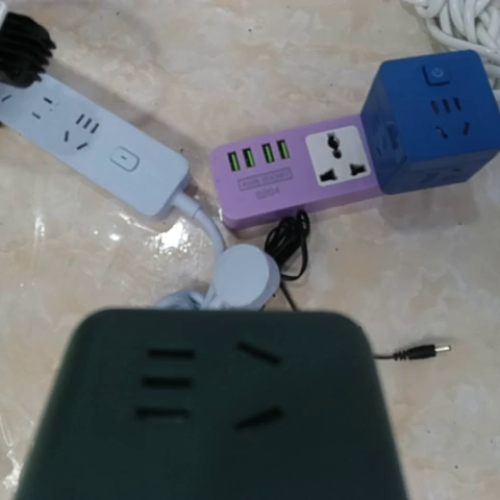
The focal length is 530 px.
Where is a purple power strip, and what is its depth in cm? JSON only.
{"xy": [320, 169], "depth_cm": 31.7}
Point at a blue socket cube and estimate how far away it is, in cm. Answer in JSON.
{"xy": [430, 117], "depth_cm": 25.7}
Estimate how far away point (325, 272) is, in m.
0.34
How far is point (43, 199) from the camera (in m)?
0.36
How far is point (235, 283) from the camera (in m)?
0.29
